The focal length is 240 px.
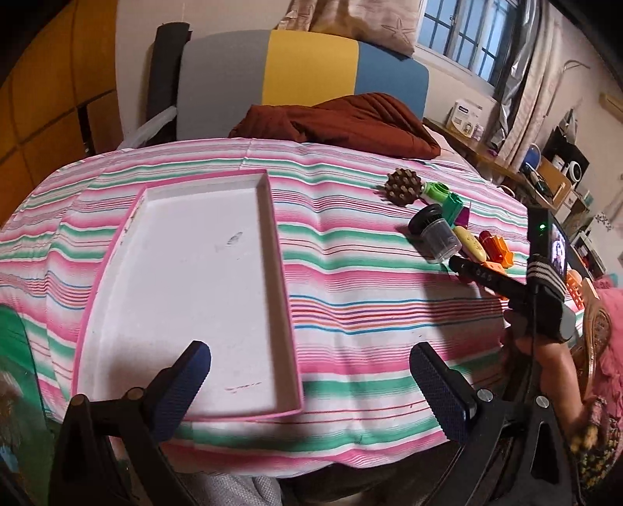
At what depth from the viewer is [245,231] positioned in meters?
0.267

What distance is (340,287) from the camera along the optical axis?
0.792 ft

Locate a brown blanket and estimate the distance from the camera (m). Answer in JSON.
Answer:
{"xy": [342, 120], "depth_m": 0.492}

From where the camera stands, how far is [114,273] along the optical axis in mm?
199

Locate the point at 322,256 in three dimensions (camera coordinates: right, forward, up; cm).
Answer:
(1.5, 27.0, 1.8)

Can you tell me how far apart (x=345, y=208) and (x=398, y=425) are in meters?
0.272

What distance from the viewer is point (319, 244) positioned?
284 mm

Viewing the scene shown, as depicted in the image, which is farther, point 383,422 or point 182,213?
point 182,213

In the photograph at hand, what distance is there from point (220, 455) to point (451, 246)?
328 millimetres

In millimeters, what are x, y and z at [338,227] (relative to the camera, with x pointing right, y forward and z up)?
(37, 299, 57)

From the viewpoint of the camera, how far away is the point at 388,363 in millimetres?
191

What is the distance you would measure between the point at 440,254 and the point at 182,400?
0.307 m

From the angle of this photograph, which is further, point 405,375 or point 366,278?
point 366,278

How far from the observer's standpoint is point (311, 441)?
14.5 centimetres

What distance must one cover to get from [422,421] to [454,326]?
0.112 metres

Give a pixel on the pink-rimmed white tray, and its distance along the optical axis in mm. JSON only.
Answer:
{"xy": [194, 272], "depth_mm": 222}

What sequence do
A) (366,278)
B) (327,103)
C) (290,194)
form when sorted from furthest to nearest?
(327,103), (290,194), (366,278)

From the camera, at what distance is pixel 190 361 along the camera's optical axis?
85 mm

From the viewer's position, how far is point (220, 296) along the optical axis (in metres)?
0.209
